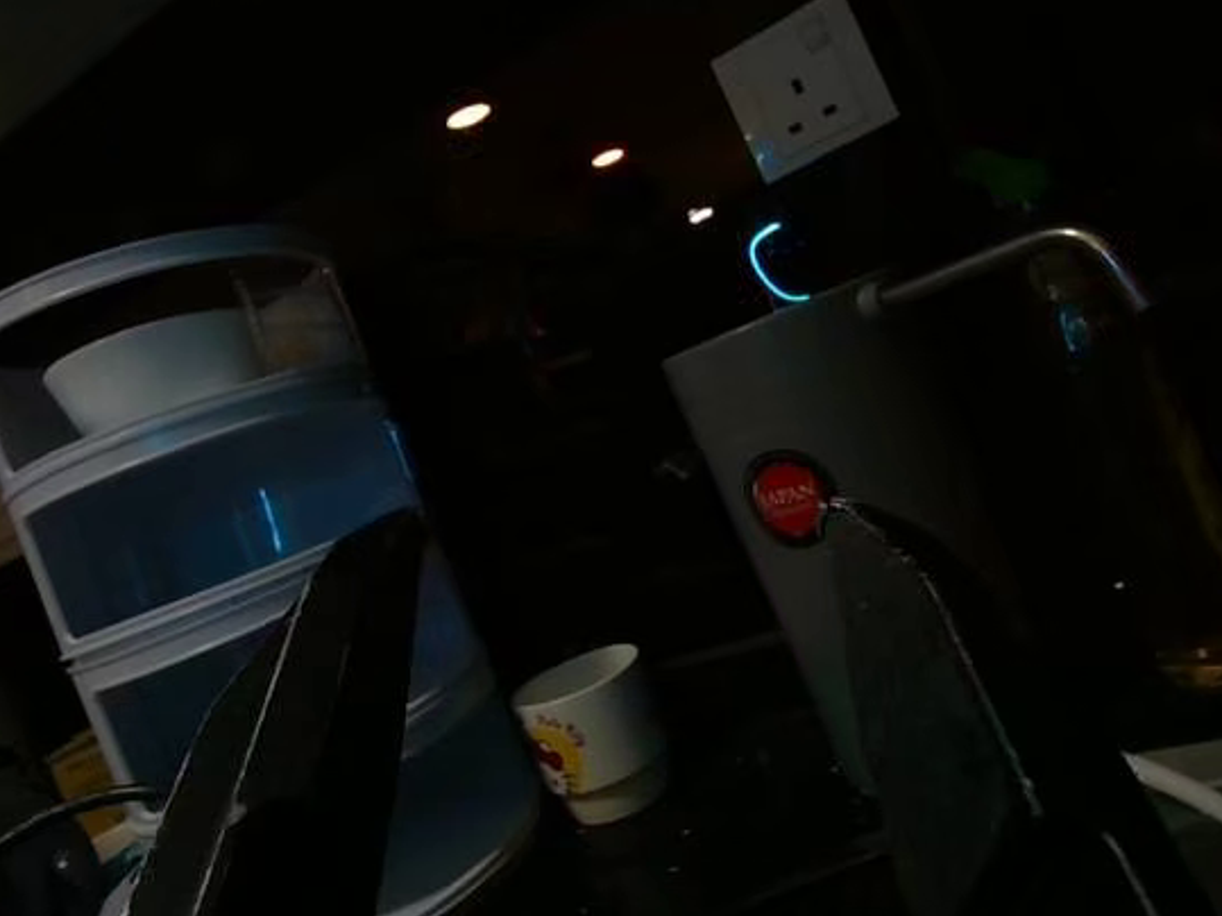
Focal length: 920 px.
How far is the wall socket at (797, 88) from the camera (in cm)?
54.4
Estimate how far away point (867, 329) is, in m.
0.422
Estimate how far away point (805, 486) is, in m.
0.430
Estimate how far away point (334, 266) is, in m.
0.636
